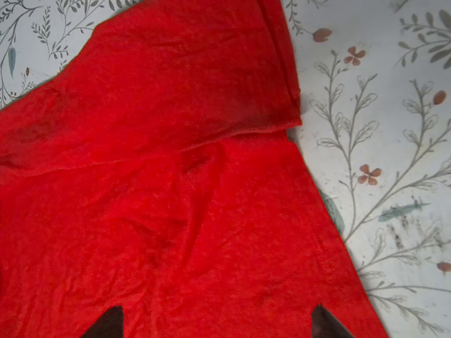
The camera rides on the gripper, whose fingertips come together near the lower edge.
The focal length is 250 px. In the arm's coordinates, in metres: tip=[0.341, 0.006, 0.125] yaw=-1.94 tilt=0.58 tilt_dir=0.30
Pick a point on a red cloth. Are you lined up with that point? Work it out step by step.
Red cloth: pixel (131, 191)
Where the gripper would land: (268, 242)
Error right in the image: about -0.131 m
Error up in the image: about 0.035 m
Image right, in the arm's axes = (cos(yaw), sin(yaw)) = (cos(-1.94), sin(-1.94)) = (-0.361, -0.933)
Image up, in the arm's axes = (-sin(yaw), cos(yaw)) = (0.933, -0.361)
Move = error right * image right + error up * image up = -0.131 * (-0.361, -0.933) + 0.035 * (0.933, -0.361) = (0.080, 0.110) m
New position = tip + move = (0.341, 0.006) + (0.080, 0.110) = (0.421, 0.116) m
Length of the move = sqrt(0.080^2 + 0.110^2) = 0.136 m
Lined up (within 0.02 m)? 0.136 >= 0.02, so no
